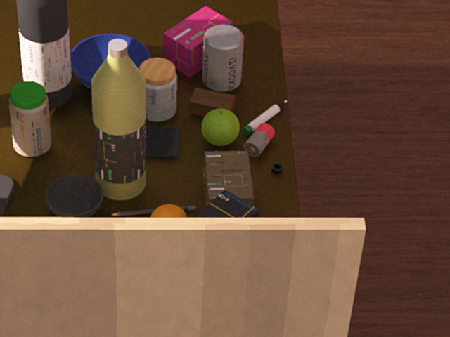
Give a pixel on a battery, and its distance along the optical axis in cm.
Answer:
(259, 140), 231.0 cm

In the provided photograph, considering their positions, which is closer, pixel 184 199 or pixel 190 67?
pixel 184 199

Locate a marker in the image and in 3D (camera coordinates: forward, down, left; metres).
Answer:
[263,118], at (2.378, -0.093, -0.071)

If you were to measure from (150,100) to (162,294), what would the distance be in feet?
2.386

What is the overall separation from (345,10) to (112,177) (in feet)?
6.292

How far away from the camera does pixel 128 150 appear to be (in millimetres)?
2154

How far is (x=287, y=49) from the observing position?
3.813 meters

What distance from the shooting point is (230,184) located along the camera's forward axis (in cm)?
217.6

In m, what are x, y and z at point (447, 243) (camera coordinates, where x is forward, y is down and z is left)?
(3.284, 0.192, -0.567)

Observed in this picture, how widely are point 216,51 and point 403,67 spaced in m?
1.502

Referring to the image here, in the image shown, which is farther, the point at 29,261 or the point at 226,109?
the point at 226,109

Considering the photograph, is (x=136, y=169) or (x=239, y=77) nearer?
(x=136, y=169)

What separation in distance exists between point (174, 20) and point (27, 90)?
465mm

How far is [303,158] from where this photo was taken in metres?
3.486

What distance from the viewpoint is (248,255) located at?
162.5 centimetres

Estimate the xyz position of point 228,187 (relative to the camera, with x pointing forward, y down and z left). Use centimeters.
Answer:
(217.2, 3.3, -0.7)

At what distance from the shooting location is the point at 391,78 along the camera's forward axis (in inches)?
147.20

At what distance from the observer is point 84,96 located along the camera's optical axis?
2.422 m

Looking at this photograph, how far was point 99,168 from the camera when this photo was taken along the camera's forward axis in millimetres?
2202
